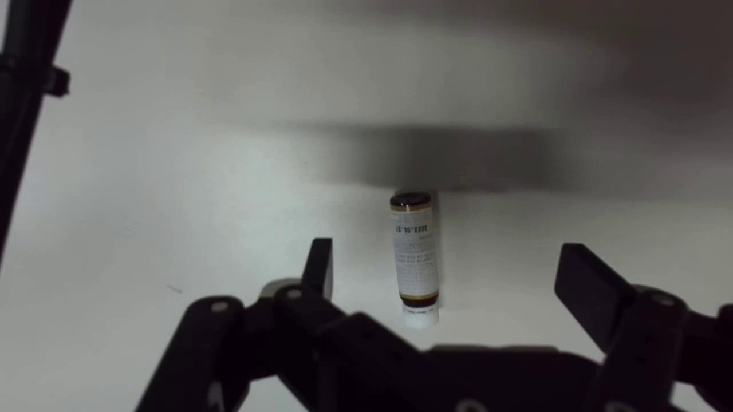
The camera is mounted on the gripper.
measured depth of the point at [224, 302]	0.11 metres
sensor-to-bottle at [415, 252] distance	0.25 metres
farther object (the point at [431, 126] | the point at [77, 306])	the point at [77, 306]
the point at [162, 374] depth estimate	0.08 metres
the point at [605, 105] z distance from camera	0.24 metres
